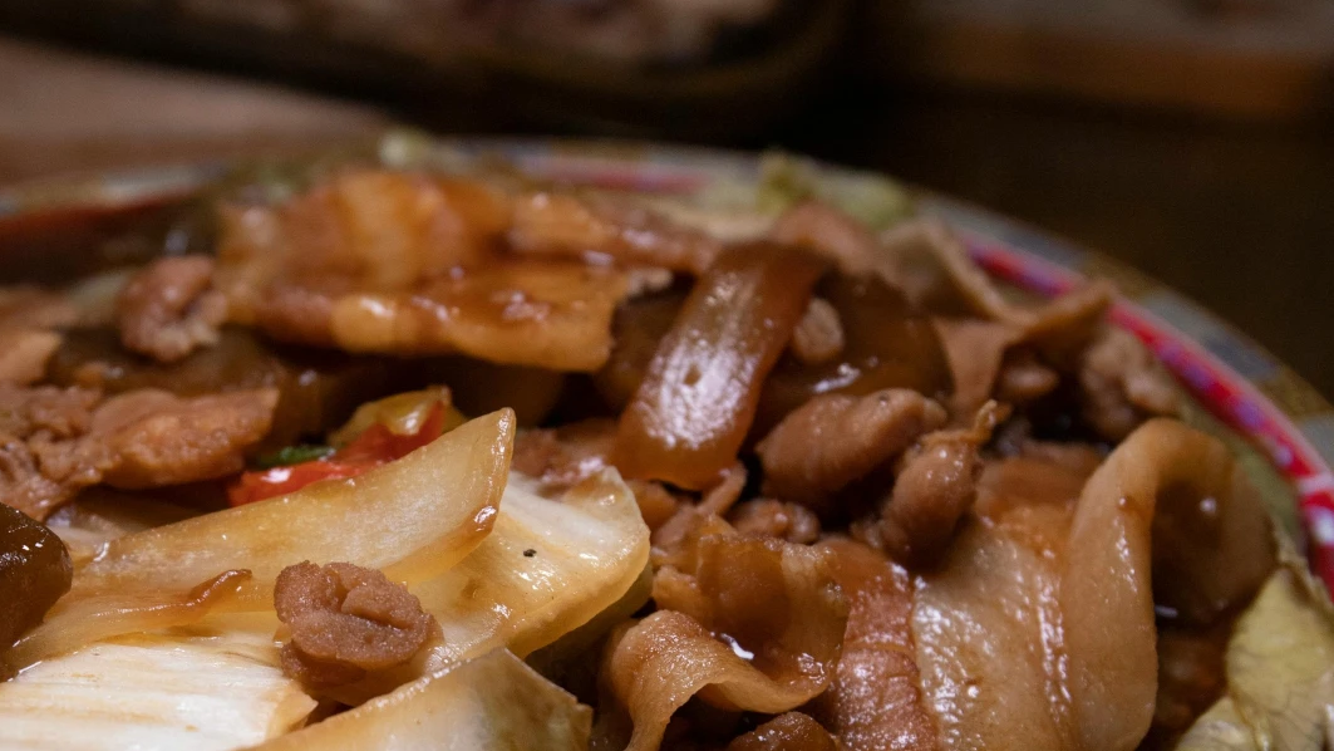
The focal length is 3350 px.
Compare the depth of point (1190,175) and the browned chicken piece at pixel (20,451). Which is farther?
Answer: Point (1190,175).
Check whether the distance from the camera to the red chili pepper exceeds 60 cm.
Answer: No.
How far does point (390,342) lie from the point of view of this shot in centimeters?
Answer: 44.3 cm.
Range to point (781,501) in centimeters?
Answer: 43.0 cm.
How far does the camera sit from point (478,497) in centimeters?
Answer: 39.4 cm.
